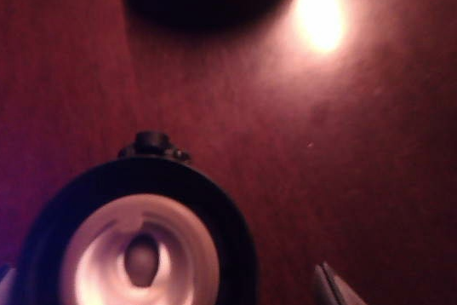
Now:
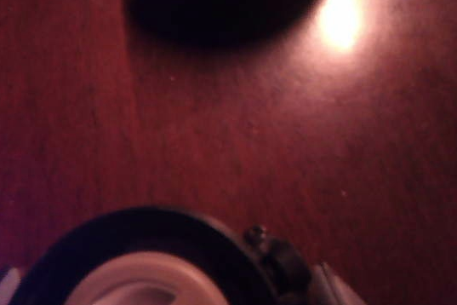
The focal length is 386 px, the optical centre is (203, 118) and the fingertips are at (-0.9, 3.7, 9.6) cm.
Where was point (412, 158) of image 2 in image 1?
[367, 116]
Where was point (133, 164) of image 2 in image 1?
[133, 126]
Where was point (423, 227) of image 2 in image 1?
[376, 170]
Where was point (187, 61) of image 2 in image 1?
[178, 42]
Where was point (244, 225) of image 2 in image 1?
[228, 171]
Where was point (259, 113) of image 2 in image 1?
[239, 83]
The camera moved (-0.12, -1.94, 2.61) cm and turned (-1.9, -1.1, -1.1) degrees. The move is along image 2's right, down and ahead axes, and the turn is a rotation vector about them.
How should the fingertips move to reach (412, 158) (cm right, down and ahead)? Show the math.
Match in image 1: (367, 116)
Lens distortion: small
With the camera's turn undone = (367, 116) rotated by (1.9, 1.1, 1.1) degrees = (376, 106)
Parallax in y = 106 - 158 = -52 px
Pixels from centre = 106 - 118 = -12 px
Depth = (focal length × move down - pixels from centre × move ahead) / parallax = (386 × (-1.94) - (-12) × 2.61) / (-52) = (-748.84 - (-31.32)) / (-52) = -717.52 / (-52) = 13.8 cm
Right of the camera = (x - centre x) × depth / focal length = (412 - 203) × 13.8 / 386 = 7.5 cm
Down from the camera = (y - centre y) × depth / focal length = (158 - 118) × 13.8 / 386 = 1.4 cm
From the fingertips = (right, down, depth) - fingertips = (7.5, 1.4, 13.8) - (-0.9, 3.7, 9.6) = (8.4, -2.3, 4.2) cm
Would the fingertips close on that exact spot? no
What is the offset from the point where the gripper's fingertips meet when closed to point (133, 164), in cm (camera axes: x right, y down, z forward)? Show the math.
Match in image 1: (133, 126)
Lens distortion: small
With the camera's turn undone = (133, 126) rotated by (1.9, 1.1, 1.1) degrees = (141, 112)
Parallax in y = 112 - 164 = -52 px
Pixels from centre = 112 - 118 = -6 px
Depth = (focal length × move down - pixels from centre × move ahead) / parallax = (386 × (-1.94) - (-6) × 2.61) / (-52) = (-748.84 - (-15.66)) / (-52) = -733.18 / (-52) = 14.1 cm
Right of the camera = (x - centre x) × depth / focal length = (133 - 203) × 14.1 / 386 = -2.6 cm
Down from the camera = (y - centre y) × depth / focal length = (164 - 118) × 14.1 / 386 = 1.7 cm
From the fingertips = (right, down, depth) - fingertips = (-2.6, 1.7, 14.1) - (-0.9, 3.7, 9.6) = (-1.7, -2.0, 4.5) cm
Would the fingertips close on that exact spot? no
